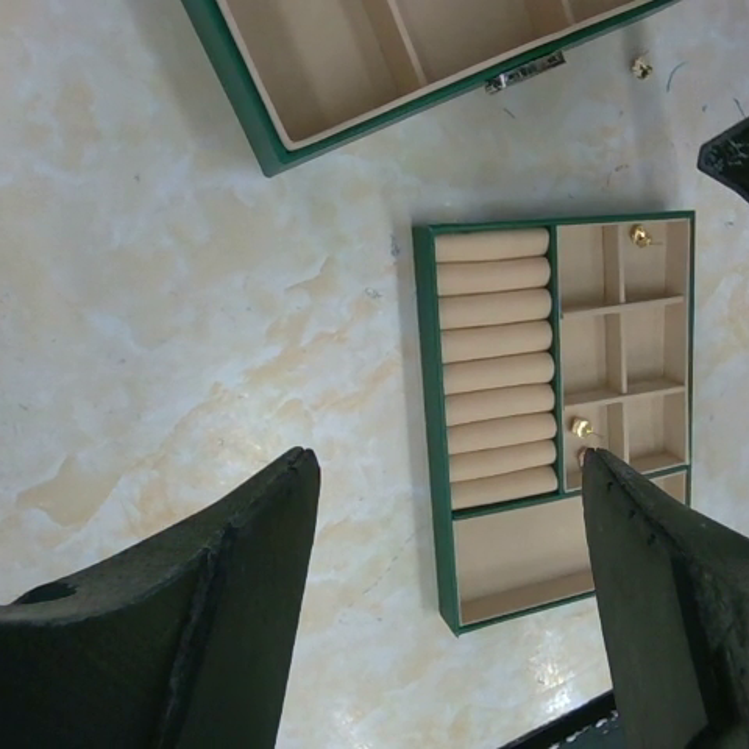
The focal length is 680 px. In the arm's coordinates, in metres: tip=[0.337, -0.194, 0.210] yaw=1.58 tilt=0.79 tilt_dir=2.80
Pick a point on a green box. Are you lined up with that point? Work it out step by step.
Green box: pixel (567, 289)
Spot straight below the gripper: (317, 361)
Gap right in the image ≈ 0.135 m
Gap up in the image ≈ 0.035 m
Image right, in the arm's axes = (cos(yaw), sin(yaw)) = (cos(1.58), sin(1.58)) = (-0.009, 1.000)
Image up, in the arm's axes = (-sin(yaw), cos(yaw)) = (-1.000, -0.009)
Move = gap right * image right + gap up * image up = 0.135 * (-0.009, 1.000) + 0.035 * (-1.000, -0.009) = (-0.036, 0.135) m
Goal = tip + move = (0.337, -0.194) + (-0.036, 0.135) = (0.301, -0.059) m
Distance to move = sqrt((-0.036)^2 + 0.135^2) = 0.140 m
Lined up (within 0.02 m)? 0.140 >= 0.02, so no
